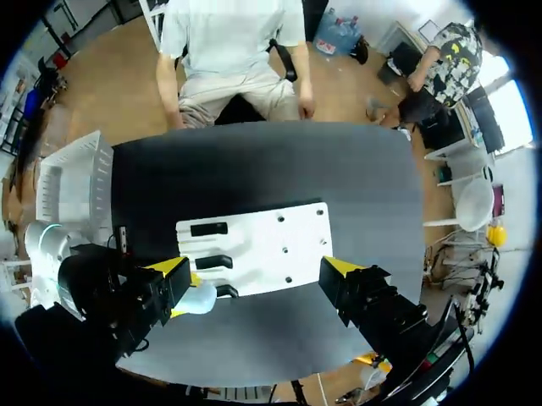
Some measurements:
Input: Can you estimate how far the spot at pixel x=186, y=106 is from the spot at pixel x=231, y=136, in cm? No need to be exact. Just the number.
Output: 40
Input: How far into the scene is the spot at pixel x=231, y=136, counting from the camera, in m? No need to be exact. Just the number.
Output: 0.35
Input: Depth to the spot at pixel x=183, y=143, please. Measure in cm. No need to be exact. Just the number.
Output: 34
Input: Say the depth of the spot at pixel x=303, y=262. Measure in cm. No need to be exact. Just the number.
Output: 33
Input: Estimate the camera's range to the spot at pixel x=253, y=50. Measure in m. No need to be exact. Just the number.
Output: 0.54
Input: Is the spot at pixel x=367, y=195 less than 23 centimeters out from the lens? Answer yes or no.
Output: no
